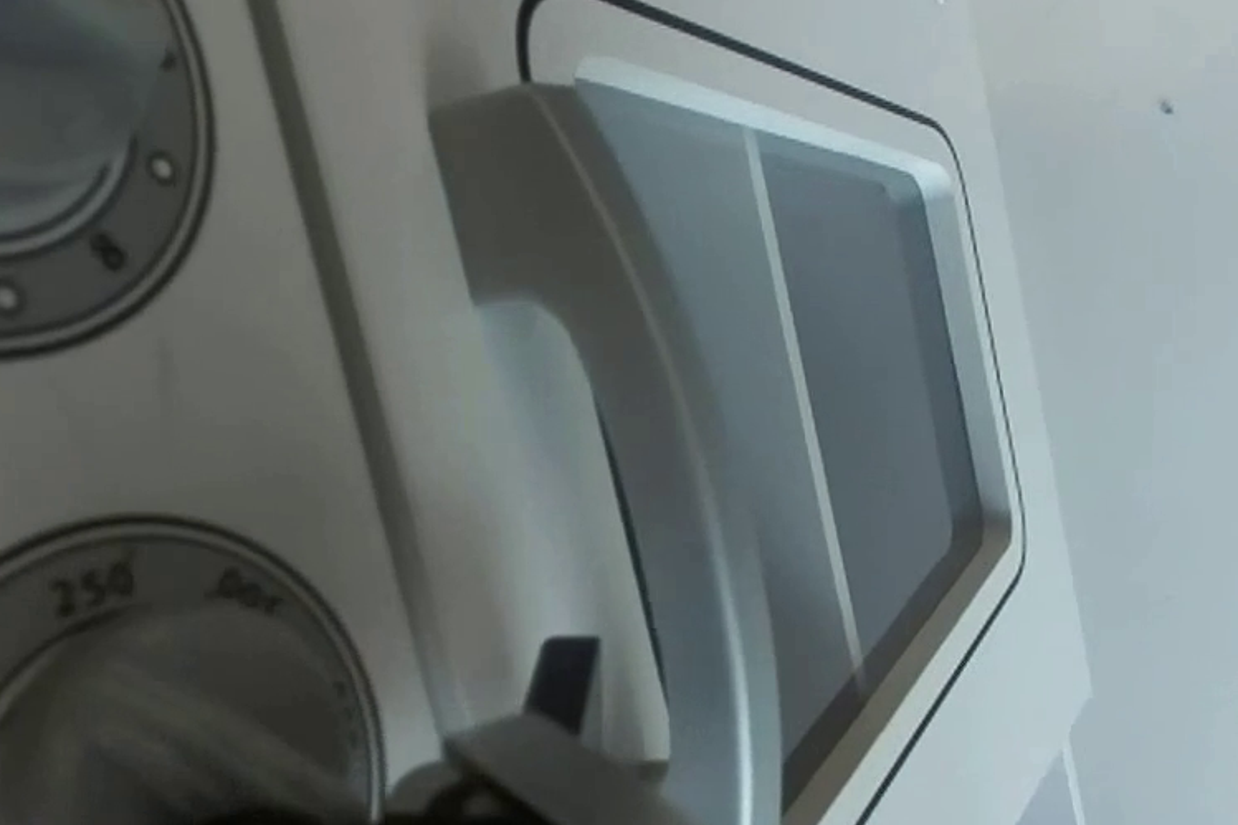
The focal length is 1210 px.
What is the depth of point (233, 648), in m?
0.13
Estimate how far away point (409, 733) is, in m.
0.15
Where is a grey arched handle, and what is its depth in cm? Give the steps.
Pixel: (559, 250)
Edges: (497, 94), (778, 823)
Span in pixels = sqrt((778 - 497)^2 + (823 - 94)^2) = 781 px
Actual span: about 10.8 cm
Depth = focal length * actual span / span in pixels = 1210 * 10.8 / 781 = 16.7 cm
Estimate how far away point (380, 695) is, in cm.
14.7
